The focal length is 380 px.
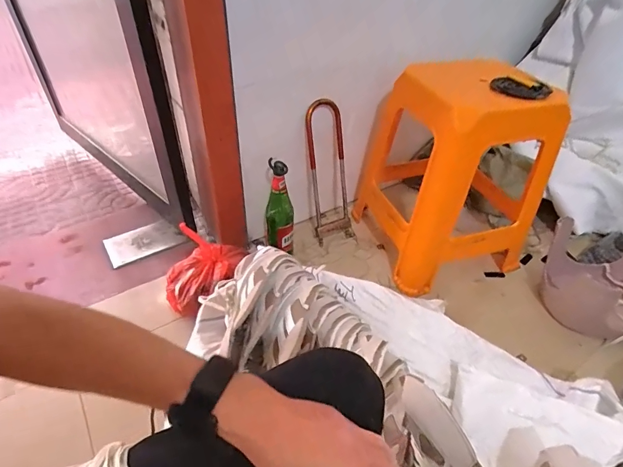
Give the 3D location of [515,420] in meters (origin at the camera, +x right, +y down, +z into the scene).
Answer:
(0.352, 0.323, 0.649)

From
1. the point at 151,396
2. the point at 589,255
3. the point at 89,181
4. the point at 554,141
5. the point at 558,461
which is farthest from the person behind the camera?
the point at 89,181

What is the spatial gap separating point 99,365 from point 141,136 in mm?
1378

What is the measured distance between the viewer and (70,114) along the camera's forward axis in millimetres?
1399

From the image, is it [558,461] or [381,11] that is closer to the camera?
[558,461]

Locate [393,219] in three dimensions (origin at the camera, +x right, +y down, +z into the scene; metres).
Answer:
(0.193, -0.033, 0.883)

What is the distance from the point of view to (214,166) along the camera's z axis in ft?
3.852

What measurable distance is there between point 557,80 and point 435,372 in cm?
102.3

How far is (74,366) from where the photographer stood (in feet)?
0.801

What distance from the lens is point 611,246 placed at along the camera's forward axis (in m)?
1.049

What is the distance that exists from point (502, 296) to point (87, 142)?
1355 millimetres

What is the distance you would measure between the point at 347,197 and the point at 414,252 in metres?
0.344

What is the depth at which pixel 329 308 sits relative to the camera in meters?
0.623

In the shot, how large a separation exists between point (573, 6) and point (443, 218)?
0.866 m

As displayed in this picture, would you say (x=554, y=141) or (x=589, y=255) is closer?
(x=554, y=141)

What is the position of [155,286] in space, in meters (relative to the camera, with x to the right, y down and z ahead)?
(-0.365, 0.125, 0.878)

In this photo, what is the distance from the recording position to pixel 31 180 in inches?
47.11

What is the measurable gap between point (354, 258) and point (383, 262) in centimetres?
7.7

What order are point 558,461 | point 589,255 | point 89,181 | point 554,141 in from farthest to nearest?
point 89,181
point 589,255
point 554,141
point 558,461

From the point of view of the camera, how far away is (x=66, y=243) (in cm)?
98.2

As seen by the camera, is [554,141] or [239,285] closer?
[239,285]

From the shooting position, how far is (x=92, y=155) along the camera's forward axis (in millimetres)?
1247

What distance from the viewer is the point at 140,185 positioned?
1.075m
